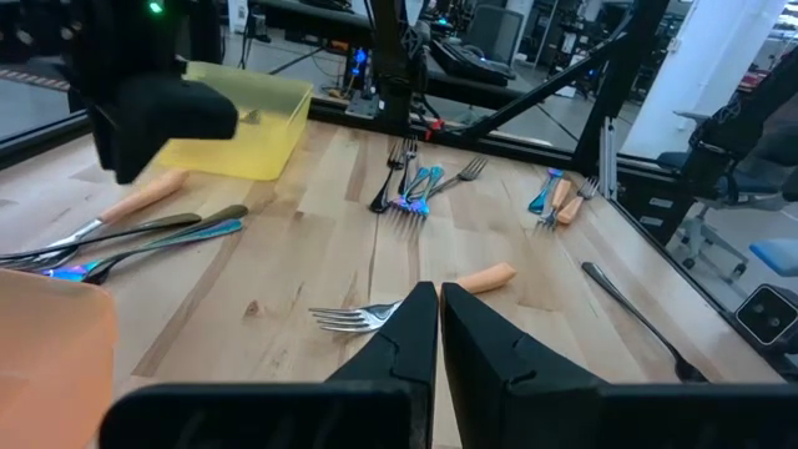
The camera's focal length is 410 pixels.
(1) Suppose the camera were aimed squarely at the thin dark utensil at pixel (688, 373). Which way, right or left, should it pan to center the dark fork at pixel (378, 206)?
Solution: left
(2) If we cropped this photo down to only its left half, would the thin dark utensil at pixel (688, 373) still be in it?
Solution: no
